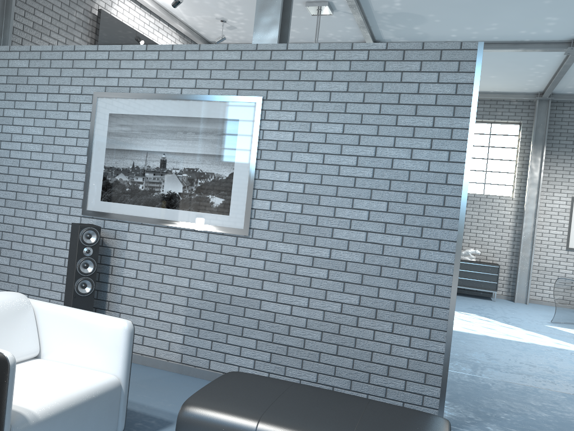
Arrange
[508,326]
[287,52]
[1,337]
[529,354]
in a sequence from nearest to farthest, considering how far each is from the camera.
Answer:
[1,337], [287,52], [529,354], [508,326]

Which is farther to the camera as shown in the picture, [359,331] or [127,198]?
[127,198]

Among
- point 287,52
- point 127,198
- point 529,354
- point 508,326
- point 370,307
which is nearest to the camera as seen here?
point 370,307

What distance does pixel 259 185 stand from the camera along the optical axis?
3.60 metres

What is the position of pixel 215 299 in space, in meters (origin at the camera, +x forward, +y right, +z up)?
(3.69, -0.53, -0.63)

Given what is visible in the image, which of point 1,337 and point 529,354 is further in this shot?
point 529,354

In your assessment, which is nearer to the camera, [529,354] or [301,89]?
[301,89]

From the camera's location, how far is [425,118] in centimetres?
324

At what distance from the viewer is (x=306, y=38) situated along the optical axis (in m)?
7.76

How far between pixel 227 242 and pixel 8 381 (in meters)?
1.92

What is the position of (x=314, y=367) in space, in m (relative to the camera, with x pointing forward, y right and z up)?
(3.44, 0.19, -1.05)

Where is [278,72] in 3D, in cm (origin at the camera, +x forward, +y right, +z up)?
(357, -6, 102)

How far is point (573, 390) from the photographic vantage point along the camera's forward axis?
4.36 m

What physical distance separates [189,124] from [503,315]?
6.27m

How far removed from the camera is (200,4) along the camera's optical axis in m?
6.84

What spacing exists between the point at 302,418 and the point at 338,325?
3.58ft

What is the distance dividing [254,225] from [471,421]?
2027 millimetres

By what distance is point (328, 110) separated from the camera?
345cm

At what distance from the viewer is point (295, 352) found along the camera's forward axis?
3488mm

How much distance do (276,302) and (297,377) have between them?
1.77 ft

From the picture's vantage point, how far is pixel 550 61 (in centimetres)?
766

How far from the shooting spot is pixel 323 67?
3.46m

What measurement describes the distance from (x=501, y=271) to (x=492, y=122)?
3.01 meters
